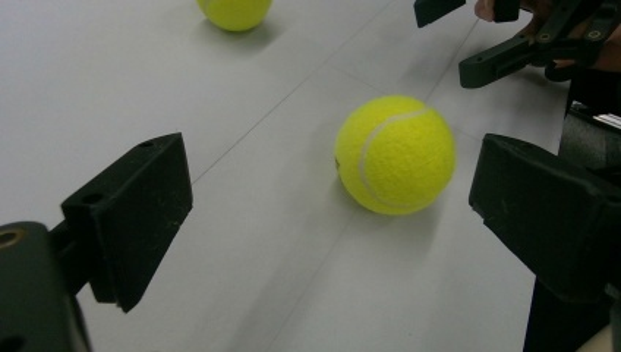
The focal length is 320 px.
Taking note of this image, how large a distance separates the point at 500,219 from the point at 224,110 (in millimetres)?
197

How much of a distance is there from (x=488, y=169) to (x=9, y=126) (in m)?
0.270

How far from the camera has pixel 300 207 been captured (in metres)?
0.195

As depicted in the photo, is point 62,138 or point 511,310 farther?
point 62,138

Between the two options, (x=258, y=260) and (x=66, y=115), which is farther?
(x=66, y=115)

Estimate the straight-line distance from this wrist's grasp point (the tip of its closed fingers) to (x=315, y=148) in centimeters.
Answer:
11.7

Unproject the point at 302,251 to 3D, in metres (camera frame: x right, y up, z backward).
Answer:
(-0.005, -0.042, -0.179)

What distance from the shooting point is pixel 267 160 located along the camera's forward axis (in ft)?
0.697

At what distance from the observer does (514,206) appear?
0.080m

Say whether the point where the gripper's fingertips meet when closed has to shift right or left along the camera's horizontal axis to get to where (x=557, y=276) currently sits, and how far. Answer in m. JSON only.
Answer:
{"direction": "right", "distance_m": 0.049}

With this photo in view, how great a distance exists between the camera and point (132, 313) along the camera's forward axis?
151 millimetres

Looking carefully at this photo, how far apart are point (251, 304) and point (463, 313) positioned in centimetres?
11.4

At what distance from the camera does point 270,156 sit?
21.5 centimetres

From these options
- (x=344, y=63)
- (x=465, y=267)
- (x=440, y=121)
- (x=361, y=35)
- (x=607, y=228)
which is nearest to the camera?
(x=607, y=228)

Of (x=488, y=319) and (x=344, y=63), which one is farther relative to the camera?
(x=344, y=63)

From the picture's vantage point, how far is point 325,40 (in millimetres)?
303

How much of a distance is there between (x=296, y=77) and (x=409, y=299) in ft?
0.618

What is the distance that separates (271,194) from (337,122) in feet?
0.267

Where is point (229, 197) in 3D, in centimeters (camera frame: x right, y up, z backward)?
(-4.9, -1.3, -19.3)

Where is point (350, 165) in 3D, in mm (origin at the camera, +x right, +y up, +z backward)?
(21, 6, -167)

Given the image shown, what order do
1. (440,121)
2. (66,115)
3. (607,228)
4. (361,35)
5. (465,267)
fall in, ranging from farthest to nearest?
(361,35) > (66,115) > (465,267) > (440,121) > (607,228)

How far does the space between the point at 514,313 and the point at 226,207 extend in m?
0.173

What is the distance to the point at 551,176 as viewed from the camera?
70 millimetres

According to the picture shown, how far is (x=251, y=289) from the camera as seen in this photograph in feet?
0.538

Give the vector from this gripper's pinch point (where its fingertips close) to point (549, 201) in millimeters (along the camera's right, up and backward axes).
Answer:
(49, -10, 37)

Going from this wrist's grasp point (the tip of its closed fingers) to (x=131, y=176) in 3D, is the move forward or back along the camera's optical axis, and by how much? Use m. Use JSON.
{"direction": "back", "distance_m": 0.038}

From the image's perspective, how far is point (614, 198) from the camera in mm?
61
